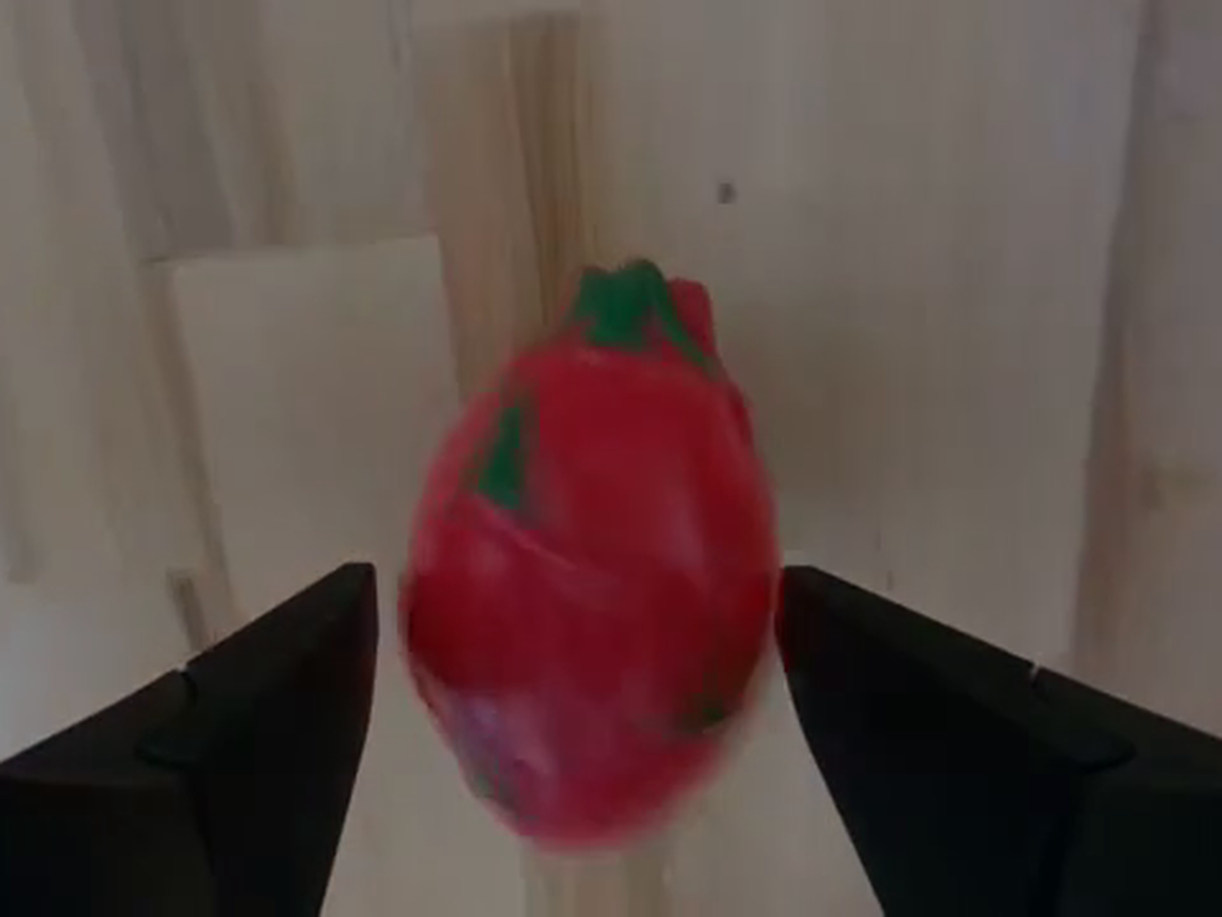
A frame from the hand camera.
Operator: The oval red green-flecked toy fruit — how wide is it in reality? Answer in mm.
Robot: 44 mm
